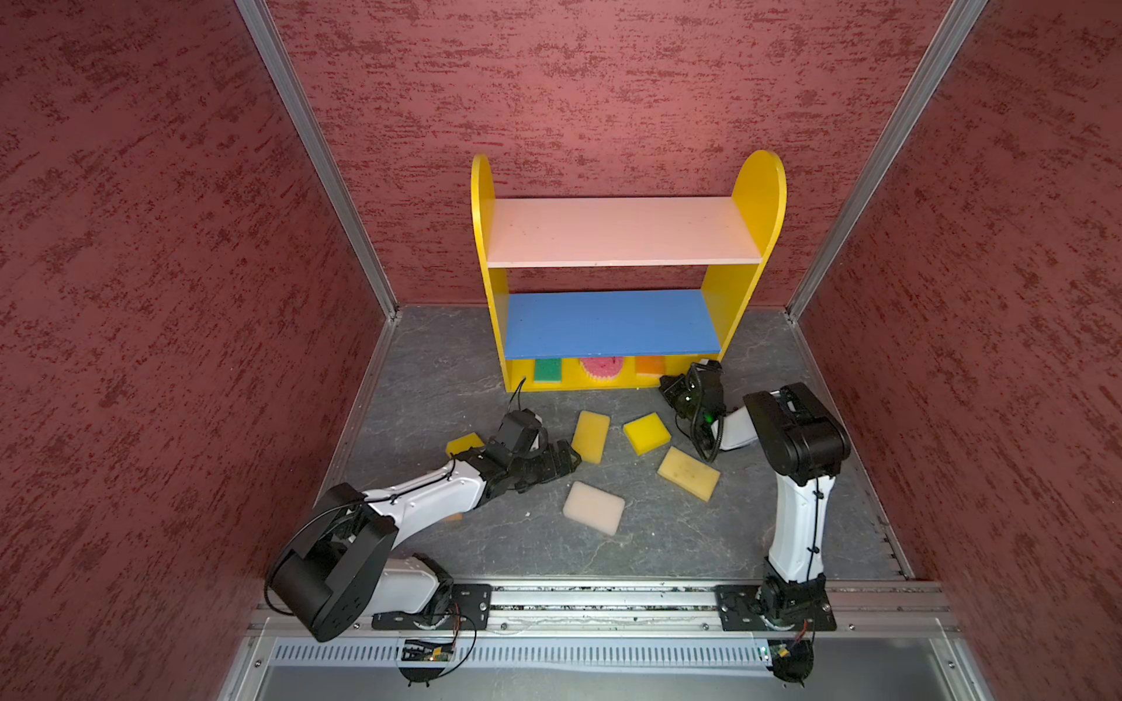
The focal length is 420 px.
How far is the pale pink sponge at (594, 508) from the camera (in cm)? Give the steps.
Edges: (567, 497), (621, 519)
Physical size ≈ 11.5 cm
Apparent size = sqrt((621 - 567)^2 + (519 - 497)^2) = 58 px
Depth = focal length * physical size / apparent size = 420 * 11.5 / 58 = 83.3 cm
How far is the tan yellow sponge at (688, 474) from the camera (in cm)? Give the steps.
Edges: (662, 459), (715, 488)
Physical size ≈ 12.3 cm
Apparent size = sqrt((715 - 662)^2 + (488 - 459)^2) = 60 px
Depth = focal length * physical size / apparent size = 420 * 12.3 / 60 = 86.1 cm
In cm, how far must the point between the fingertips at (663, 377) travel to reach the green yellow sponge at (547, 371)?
29.3
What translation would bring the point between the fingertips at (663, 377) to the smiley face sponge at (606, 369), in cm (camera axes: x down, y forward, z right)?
-2.2, -2.7, -14.6
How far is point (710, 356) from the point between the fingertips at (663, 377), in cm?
13.3
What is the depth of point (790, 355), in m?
1.143
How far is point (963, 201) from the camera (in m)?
0.740
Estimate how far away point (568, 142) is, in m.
0.891
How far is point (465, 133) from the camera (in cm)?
88.4
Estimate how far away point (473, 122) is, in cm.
86.5
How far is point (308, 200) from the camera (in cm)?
89.8
